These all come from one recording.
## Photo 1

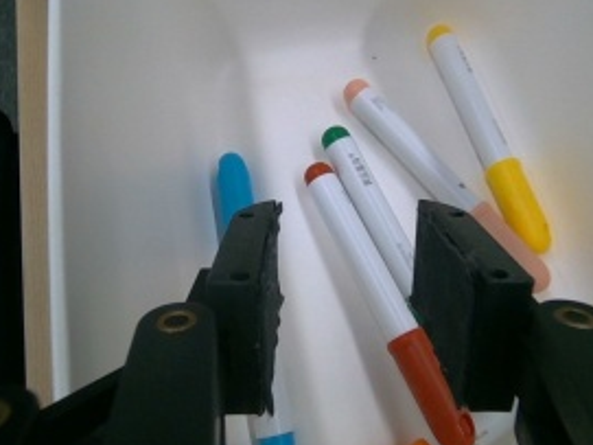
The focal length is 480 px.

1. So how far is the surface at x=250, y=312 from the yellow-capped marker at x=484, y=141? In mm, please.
196
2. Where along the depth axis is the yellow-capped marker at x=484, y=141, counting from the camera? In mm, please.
234
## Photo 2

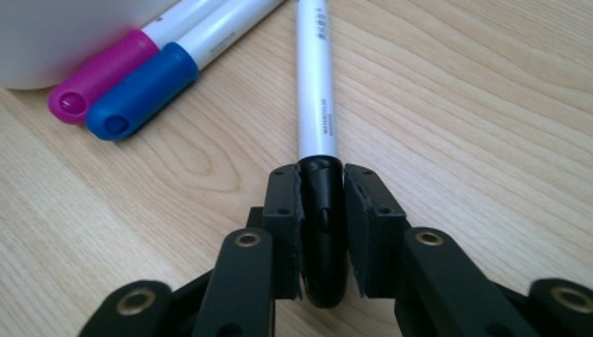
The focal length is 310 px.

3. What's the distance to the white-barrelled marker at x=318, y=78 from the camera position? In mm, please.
106
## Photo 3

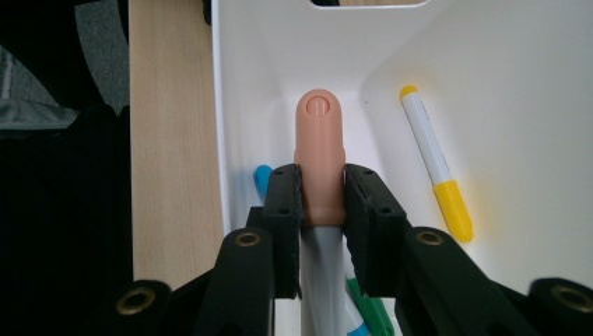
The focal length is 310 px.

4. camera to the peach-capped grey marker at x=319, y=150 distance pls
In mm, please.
112
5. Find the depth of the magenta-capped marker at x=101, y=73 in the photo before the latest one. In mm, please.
118
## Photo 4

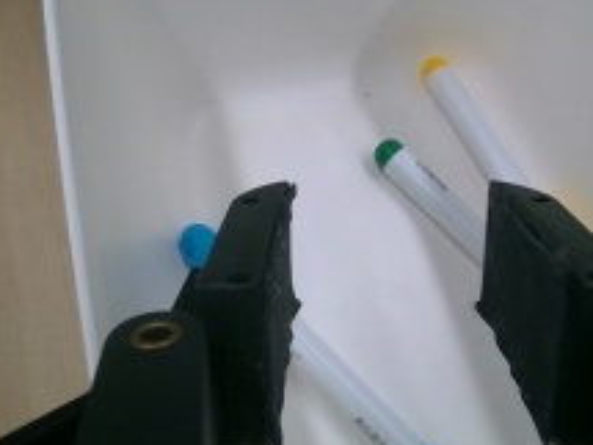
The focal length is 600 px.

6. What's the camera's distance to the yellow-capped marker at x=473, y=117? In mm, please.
276
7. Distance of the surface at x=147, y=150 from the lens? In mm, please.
240
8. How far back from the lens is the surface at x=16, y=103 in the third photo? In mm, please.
338
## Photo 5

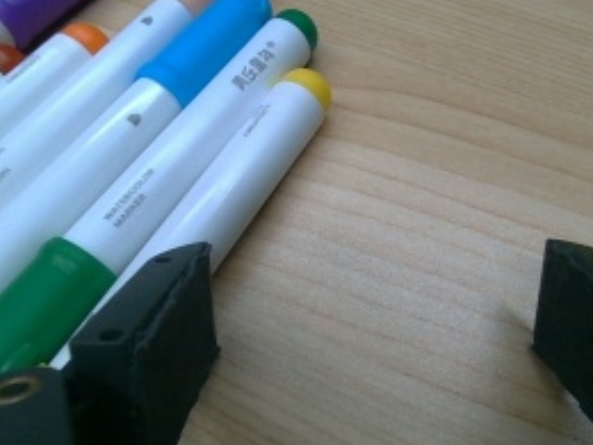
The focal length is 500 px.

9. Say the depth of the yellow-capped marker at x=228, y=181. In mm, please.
112
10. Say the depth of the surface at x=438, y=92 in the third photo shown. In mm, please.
248
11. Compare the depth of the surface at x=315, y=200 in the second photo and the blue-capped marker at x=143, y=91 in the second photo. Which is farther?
blue-capped marker at x=143, y=91 in the second photo
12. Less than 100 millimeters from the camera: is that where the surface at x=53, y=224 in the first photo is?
yes
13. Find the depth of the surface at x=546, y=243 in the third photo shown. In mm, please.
183
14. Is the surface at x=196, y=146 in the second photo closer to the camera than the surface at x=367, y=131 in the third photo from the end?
yes
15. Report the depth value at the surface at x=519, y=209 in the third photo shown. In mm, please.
199
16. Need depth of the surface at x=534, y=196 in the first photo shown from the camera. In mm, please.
222
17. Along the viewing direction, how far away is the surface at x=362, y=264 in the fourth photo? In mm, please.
262
